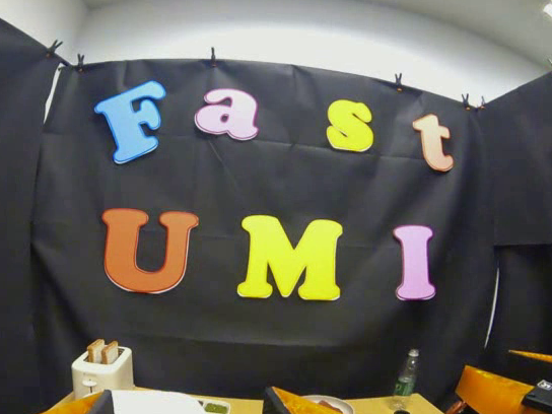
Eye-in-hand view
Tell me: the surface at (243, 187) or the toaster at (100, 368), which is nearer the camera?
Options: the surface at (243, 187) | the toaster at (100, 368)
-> the toaster at (100, 368)
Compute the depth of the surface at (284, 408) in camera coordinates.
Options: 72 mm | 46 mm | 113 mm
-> 113 mm
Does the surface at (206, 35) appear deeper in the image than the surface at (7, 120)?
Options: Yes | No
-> Yes
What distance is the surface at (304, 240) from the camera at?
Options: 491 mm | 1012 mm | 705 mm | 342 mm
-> 1012 mm
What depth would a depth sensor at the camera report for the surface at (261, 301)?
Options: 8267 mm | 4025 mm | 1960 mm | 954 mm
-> 954 mm
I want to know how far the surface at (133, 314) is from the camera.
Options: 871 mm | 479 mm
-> 871 mm
